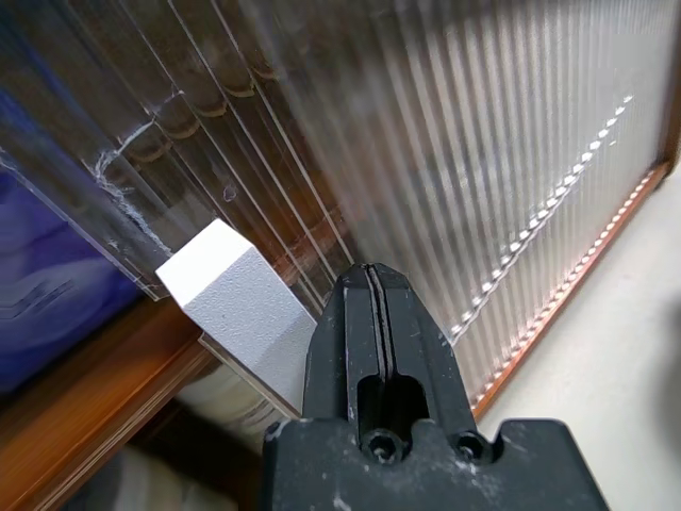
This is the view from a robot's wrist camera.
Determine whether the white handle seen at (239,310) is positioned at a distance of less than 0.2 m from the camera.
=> yes
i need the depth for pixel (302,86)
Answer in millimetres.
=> 100 mm
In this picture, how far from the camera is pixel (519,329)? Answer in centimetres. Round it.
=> 22 cm
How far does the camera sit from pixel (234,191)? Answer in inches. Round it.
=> 4 in
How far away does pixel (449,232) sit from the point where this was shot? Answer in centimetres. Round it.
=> 15 cm
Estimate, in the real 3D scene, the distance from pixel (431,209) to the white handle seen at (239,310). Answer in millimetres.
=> 76 mm
